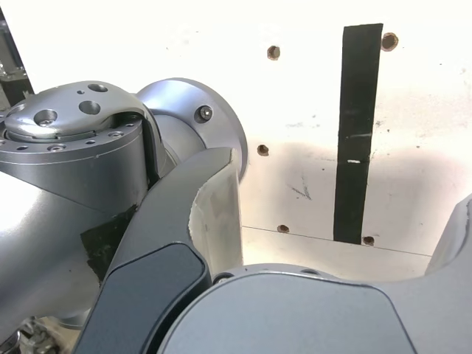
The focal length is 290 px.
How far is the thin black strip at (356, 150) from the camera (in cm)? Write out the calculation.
Physical size: about 15.0 cm
Opposite edges: (352, 242), (363, 24)
Size in the image = sqrt((363 - 352)^2 + (242 - 24)^2) = 218 px
Depth = focal length * physical size / size in the image = 290 * 15.0 / 218 = 20.0 cm
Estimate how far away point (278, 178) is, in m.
0.220
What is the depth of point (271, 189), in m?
0.226
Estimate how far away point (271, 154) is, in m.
0.213
